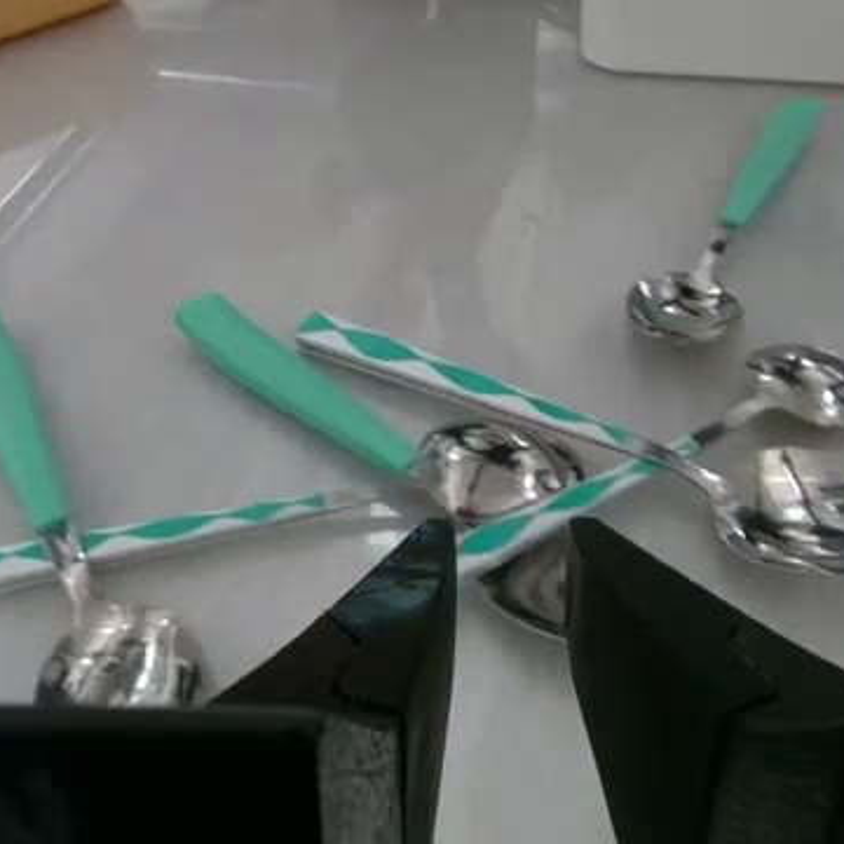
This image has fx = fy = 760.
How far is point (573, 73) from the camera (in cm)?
41.1
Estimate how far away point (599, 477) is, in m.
0.221
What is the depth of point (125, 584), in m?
0.213
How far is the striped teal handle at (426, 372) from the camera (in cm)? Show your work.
True size ≈ 12.1 cm
Opposite edges: (298, 326), (635, 449)
Apparent size = √((635 - 298)² + (449 - 326)²) = 359 px
Depth = focal length · true size / apparent size = 760 · 12.1 / 359 = 25.6 cm
